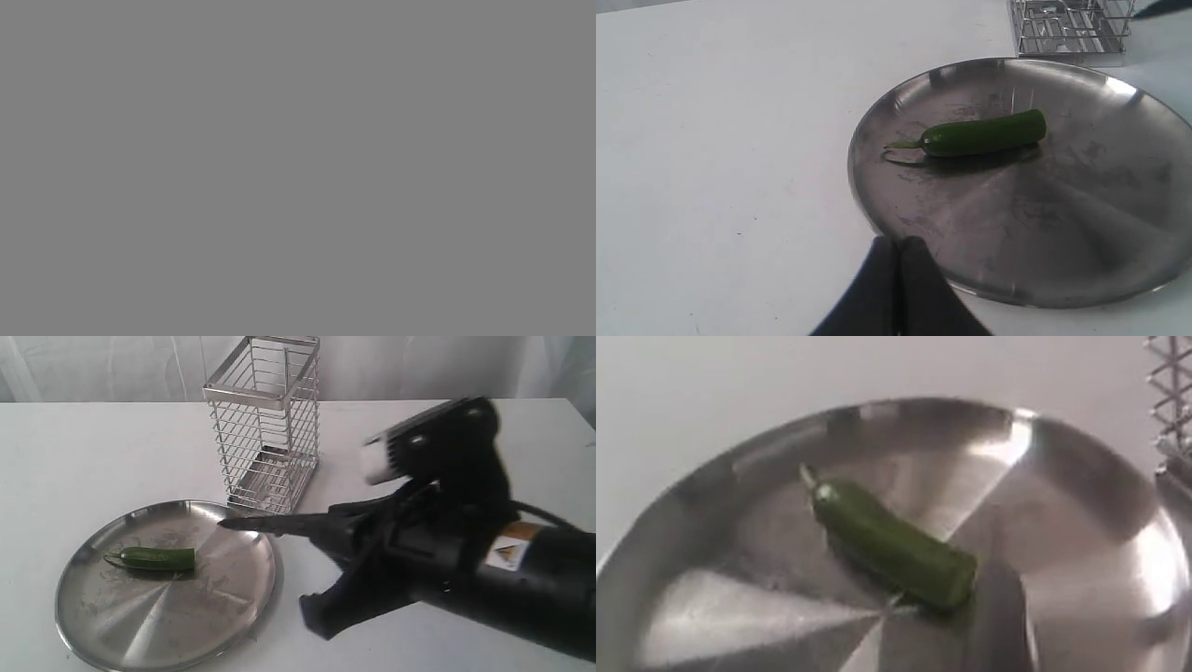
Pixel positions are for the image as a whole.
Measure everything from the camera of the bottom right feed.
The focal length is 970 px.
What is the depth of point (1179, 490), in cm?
45.7
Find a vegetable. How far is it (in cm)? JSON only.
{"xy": [885, 540], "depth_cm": 43.3}
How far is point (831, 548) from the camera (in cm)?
44.9
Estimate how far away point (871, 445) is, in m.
0.49
